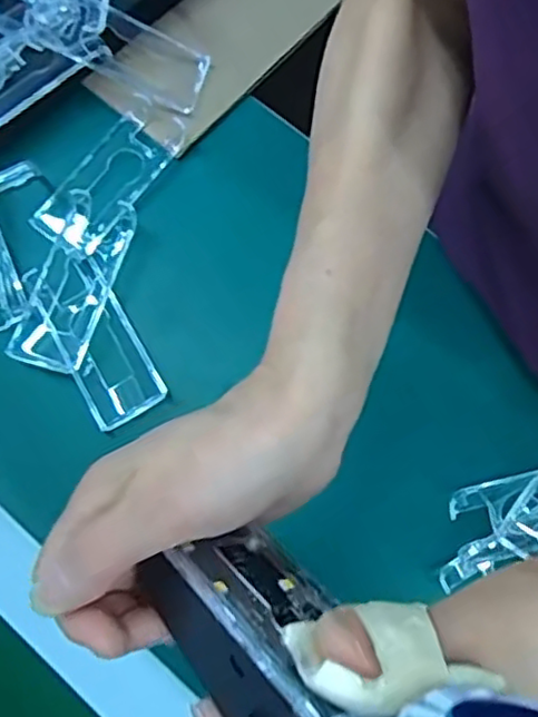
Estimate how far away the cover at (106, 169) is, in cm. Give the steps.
Edge pixels: (172, 113), (56, 245)
Real size ≈ 11.4 cm
Size in the image = √((172 − 56)² + (245 − 113)²) = 176 px
Focal length ≈ 700 px
Depth = focal length × real size ÷ size in the image = 700 × 11.4 ÷ 176 = 45.3 cm
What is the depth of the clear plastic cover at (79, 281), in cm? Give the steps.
Edge pixels: (86, 193), (32, 366)
Real size ≈ 11.2 cm
Size in the image = √((86 − 32)² + (366 − 193)²) = 181 px
Depth = focal length × real size ÷ size in the image = 700 × 11.2 ÷ 181 = 43.3 cm
